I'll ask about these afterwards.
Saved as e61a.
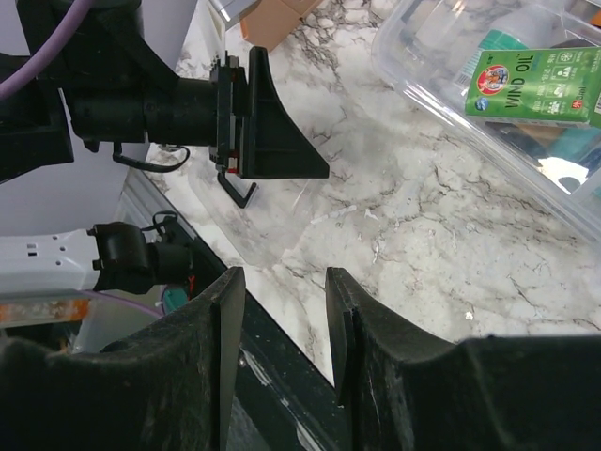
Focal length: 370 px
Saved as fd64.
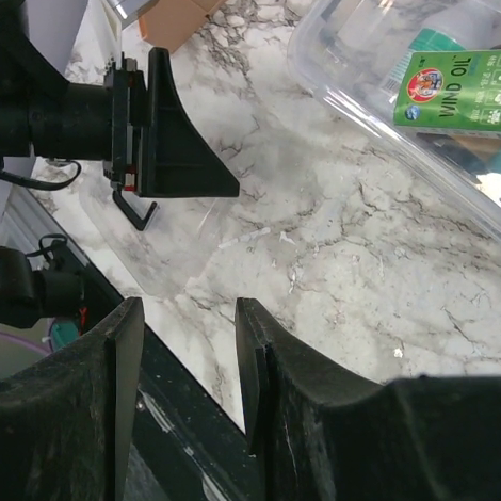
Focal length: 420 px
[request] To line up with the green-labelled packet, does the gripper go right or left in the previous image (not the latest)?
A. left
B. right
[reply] B. right
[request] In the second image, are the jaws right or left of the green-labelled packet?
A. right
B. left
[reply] B. left
